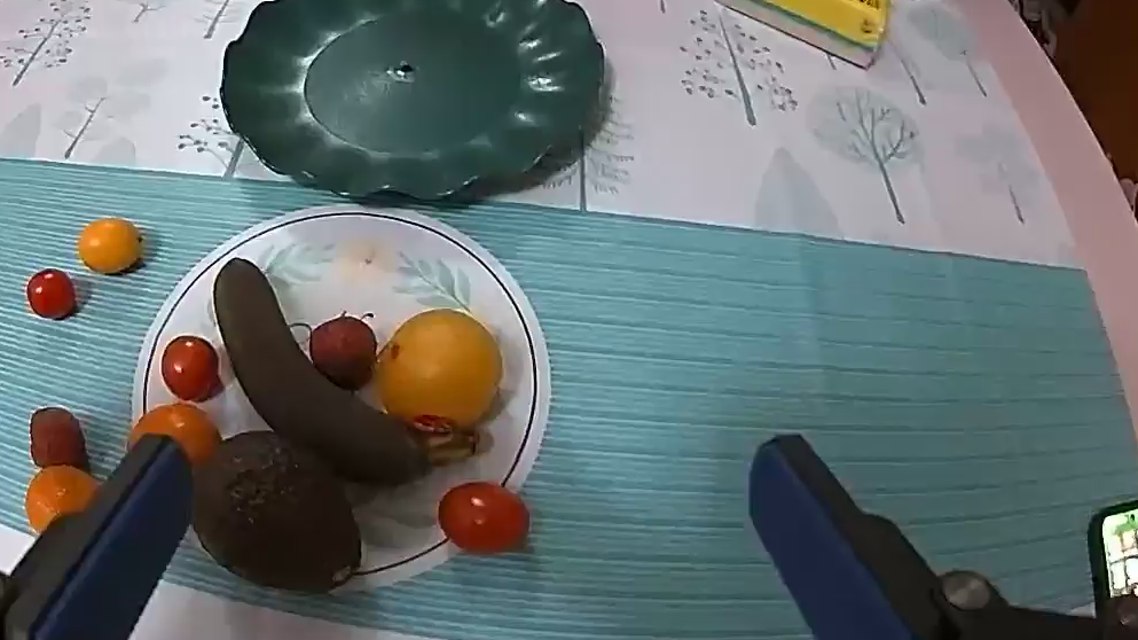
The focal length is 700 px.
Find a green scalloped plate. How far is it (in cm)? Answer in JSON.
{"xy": [426, 73], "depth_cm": 44.3}
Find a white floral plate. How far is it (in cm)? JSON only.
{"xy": [383, 265], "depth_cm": 36.3}
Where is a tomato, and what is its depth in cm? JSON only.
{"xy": [478, 514], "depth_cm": 26.0}
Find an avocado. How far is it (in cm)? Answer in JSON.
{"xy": [274, 520], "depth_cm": 23.1}
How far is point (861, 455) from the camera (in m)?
0.296
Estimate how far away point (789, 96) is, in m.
0.448
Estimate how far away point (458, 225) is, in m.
0.378
